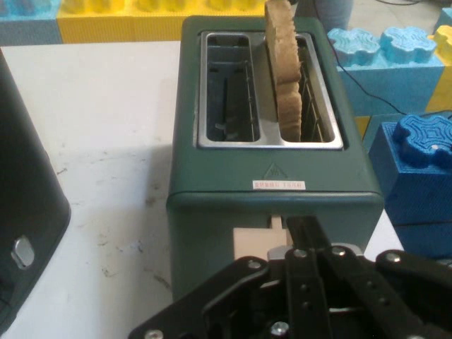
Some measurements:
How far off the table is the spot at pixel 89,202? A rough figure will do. 0 cm
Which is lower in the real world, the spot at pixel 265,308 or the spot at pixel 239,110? The spot at pixel 239,110
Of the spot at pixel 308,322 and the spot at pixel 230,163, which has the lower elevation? The spot at pixel 230,163
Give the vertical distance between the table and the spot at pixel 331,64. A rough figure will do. 16 cm
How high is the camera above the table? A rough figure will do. 35 cm
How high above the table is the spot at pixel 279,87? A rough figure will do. 19 cm
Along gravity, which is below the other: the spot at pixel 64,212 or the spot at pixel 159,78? The spot at pixel 159,78
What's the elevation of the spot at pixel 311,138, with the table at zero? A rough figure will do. 13 cm
